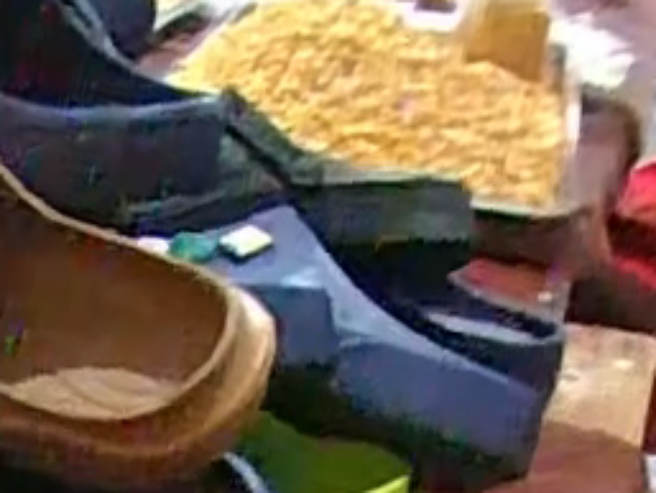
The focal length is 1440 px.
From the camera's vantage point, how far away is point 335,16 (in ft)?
4.28

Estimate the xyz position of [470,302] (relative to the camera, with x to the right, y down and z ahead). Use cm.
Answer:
(10.0, 4.0, 102.7)

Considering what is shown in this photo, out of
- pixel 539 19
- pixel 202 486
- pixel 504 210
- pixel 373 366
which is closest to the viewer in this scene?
pixel 202 486

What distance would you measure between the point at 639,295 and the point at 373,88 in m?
0.32

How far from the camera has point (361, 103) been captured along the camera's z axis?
1.22 metres

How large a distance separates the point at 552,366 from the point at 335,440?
31.0 centimetres

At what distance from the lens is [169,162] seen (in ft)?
2.65

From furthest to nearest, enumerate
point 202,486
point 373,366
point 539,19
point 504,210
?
point 539,19 > point 504,210 > point 373,366 > point 202,486

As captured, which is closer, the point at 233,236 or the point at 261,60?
the point at 233,236

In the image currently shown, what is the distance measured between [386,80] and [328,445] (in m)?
0.56

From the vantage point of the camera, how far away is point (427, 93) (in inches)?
49.13

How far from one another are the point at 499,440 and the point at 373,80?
0.52 m

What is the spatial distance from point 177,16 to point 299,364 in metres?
1.13

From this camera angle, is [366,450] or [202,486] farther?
[366,450]

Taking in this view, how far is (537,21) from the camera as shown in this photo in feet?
5.46

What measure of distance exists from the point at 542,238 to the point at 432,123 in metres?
0.14

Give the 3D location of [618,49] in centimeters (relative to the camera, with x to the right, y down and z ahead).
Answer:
(35.6, -24.1, 181.7)

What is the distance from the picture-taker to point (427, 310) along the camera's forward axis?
0.97 m

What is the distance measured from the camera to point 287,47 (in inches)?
49.60

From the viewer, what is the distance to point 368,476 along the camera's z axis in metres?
0.74

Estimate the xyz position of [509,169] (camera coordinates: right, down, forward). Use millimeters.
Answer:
(151, -64, 1226)

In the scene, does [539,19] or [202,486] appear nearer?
[202,486]

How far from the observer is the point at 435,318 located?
0.98m
